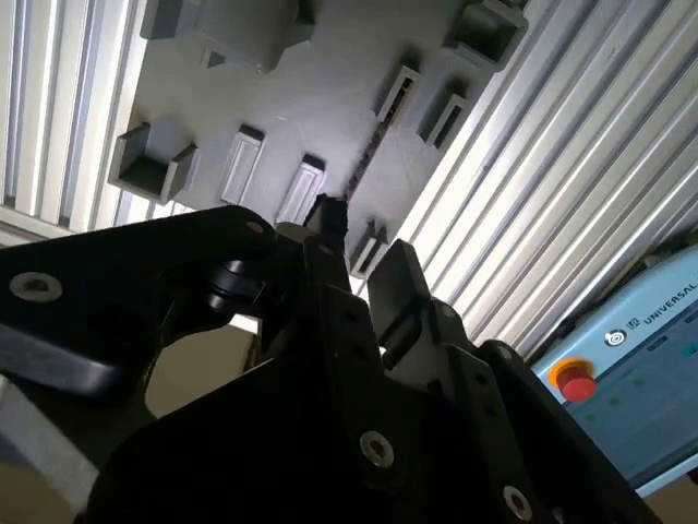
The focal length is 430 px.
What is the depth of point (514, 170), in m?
0.318
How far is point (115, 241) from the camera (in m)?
0.082
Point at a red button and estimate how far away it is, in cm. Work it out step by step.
Position in the image: (575, 382)
Opposite edges: (568, 368), (584, 400)
Apparent span = √((584 - 568)² + (400 - 368)²) = 36 px
Actual span ≈ 3.0 cm
Depth = focal length · actual span / apparent span = 430 · 3.0 / 36 = 35.8 cm
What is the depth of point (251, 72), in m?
0.277
